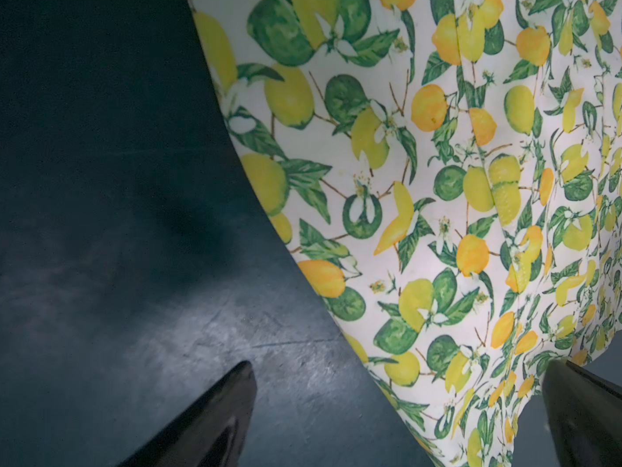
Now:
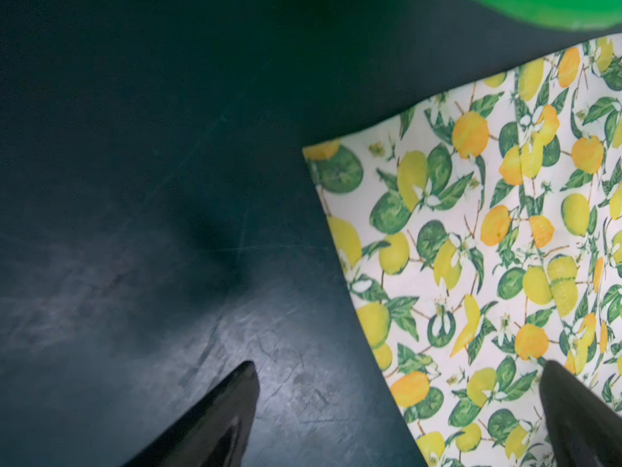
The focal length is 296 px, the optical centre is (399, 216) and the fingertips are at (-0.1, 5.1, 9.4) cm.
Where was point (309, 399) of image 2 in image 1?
[258, 322]
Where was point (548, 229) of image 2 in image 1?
[490, 125]
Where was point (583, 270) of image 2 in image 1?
[527, 174]
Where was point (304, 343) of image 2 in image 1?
[239, 262]
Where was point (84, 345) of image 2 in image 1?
out of view
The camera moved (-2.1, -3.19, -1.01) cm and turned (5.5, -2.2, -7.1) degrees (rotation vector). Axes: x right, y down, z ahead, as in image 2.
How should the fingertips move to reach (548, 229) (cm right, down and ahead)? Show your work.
Same point in image 1: (490, 125)
Lens distortion: small, but non-square pixels can throw off triangulation
Depth by eye: about 19.3 cm
Right of the camera = (x - centre x) * depth / focal length = (548 - 399) * 19.3 / 296 = 9.7 cm
Down from the camera = (y - centre y) * depth / focal length = (229 - 216) * 19.3 / 296 = 0.8 cm
From the fingertips = (right, down, depth) - fingertips = (9.7, 0.8, 19.3) - (-0.1, 5.1, 9.4) = (9.8, -4.3, 9.9) cm
If I closed now, would that point be between the fingertips? no
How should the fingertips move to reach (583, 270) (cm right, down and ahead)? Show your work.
Same point in image 1: (527, 174)
Lens distortion: small, but non-square pixels can throw off triangulation
Depth by eye: about 21.8 cm
Right of the camera: about 13.6 cm
Down from the camera: about 3.7 cm
From the fingertips = (right, down, depth) - fingertips = (13.6, 3.7, 21.8) - (-0.1, 5.1, 9.4) = (13.7, -1.4, 12.4) cm
If I closed now, would that point be between the fingertips? no
